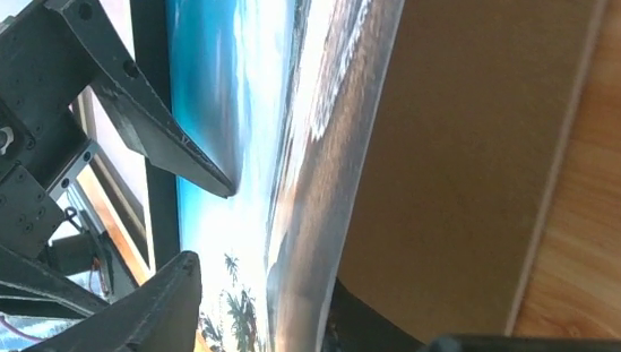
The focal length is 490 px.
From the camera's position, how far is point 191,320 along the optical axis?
0.438 feet

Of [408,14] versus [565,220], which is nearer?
[565,220]

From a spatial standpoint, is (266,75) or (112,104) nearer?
(266,75)

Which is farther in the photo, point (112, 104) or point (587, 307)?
point (112, 104)

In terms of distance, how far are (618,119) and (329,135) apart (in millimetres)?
86

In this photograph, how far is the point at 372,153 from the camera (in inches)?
6.41

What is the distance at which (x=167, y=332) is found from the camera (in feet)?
0.340

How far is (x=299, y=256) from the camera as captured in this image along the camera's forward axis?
0.191 meters

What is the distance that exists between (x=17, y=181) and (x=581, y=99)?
224mm

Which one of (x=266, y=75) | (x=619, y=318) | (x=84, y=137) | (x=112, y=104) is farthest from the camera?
(x=84, y=137)

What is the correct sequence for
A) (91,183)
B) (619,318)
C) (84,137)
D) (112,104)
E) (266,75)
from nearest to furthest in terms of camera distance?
(619,318), (266,75), (112,104), (84,137), (91,183)

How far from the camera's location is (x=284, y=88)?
19.4cm

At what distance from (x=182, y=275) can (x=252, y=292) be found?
0.147 meters

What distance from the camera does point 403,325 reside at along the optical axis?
168 mm

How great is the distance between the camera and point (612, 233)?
10.9 cm

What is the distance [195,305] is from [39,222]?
0.140m

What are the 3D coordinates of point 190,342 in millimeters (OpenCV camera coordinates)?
(-34, 47, 132)

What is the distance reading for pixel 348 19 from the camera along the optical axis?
152 millimetres

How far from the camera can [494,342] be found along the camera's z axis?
0.114ft

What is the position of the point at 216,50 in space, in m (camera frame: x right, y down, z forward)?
(-0.048, -0.063, 0.245)

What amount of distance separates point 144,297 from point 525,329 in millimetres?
97

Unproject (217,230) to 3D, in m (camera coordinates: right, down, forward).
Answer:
(-0.057, 0.033, 0.291)
